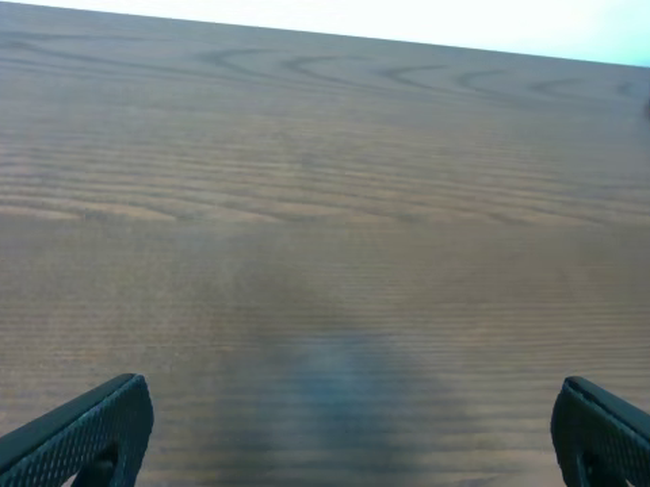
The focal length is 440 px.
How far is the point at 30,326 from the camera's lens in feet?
0.796

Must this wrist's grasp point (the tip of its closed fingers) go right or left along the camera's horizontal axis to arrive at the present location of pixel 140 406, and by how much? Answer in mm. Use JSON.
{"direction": "left", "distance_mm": 43}

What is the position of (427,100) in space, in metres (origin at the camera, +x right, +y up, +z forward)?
(0.112, 0.156, 0.474)

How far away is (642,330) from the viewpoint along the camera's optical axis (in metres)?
0.286

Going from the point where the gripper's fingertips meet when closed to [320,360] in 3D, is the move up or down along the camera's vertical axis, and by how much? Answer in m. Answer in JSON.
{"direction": "down", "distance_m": 0.032}

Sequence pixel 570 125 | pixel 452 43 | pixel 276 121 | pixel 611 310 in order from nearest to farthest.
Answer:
pixel 611 310
pixel 276 121
pixel 570 125
pixel 452 43

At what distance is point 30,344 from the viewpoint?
0.236 metres

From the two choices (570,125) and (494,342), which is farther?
(570,125)

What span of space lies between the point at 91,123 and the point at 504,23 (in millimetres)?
531

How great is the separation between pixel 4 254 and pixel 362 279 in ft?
0.719

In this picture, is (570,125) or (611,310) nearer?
(611,310)

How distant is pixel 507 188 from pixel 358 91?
0.192 meters

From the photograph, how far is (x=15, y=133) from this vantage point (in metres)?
0.354

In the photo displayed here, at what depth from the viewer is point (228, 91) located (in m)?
0.436

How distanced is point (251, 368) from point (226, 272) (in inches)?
2.71

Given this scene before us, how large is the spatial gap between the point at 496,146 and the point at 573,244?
13.4cm

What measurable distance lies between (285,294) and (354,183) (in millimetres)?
126

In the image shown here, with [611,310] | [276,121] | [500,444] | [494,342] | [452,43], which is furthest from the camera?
[452,43]

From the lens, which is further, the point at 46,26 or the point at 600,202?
the point at 46,26

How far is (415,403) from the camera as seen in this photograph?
0.235 metres

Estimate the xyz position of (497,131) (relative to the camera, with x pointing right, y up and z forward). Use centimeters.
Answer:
(18.0, 11.6, 44.7)

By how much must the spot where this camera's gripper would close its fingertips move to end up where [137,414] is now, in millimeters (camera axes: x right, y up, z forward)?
(-43, -2, -2)

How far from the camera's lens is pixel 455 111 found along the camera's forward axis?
466mm

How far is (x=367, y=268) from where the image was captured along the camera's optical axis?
0.298 m

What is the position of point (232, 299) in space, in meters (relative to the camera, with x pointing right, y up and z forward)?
(-0.056, -0.034, 0.269)

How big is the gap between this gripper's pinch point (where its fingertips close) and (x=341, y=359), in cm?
15.7

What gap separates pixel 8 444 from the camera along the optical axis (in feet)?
0.214
